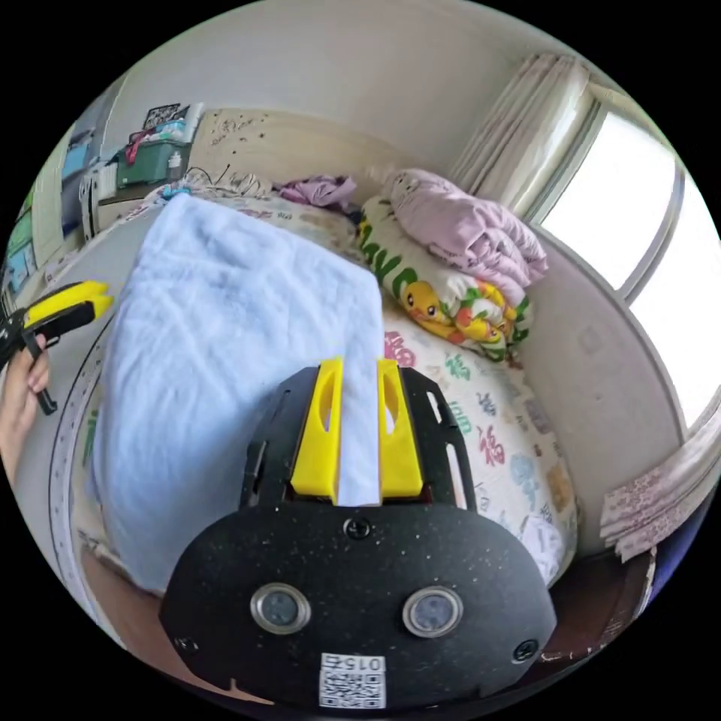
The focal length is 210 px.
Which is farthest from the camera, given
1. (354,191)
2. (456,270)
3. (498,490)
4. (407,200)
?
(354,191)

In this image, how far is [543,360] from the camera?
0.794 meters

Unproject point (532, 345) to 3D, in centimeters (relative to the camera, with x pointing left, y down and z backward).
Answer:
(-86.8, -9.1, -85.3)

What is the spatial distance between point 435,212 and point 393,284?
29.2 centimetres

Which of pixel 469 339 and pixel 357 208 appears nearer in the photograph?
pixel 469 339

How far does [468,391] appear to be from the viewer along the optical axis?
2.040 ft

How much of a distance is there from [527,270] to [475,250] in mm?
365

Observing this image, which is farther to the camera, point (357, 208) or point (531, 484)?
point (357, 208)

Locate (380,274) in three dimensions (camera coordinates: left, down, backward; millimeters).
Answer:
(-78, -339, -758)

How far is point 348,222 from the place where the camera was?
1237mm

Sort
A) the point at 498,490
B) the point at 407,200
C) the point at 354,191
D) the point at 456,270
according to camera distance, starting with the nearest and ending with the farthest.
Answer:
the point at 498,490 → the point at 456,270 → the point at 407,200 → the point at 354,191

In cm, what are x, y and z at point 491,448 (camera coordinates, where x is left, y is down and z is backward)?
(-38.3, 24.5, -51.5)

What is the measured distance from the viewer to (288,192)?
1.180 metres

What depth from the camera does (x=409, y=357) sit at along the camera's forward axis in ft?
1.972

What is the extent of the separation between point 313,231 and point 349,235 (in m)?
0.229

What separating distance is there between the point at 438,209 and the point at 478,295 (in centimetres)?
31.9

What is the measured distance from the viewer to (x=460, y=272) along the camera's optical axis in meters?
0.577

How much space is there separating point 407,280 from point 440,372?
32.0 centimetres

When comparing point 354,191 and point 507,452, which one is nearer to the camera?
point 507,452

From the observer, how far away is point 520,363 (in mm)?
921

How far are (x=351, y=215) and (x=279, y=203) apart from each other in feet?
1.704

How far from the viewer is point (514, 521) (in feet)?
1.269

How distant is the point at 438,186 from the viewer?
2.319 feet
